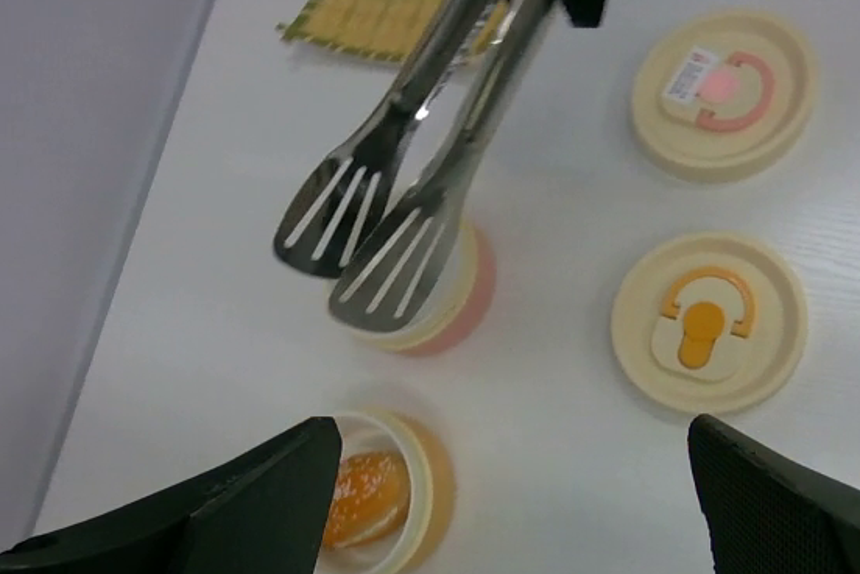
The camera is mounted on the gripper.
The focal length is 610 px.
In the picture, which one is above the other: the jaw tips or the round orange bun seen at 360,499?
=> the jaw tips
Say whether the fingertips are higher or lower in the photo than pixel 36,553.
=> higher
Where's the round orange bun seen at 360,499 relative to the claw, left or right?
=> left
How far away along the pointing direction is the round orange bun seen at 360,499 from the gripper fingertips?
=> about 9.4 centimeters
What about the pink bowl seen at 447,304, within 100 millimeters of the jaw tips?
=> no
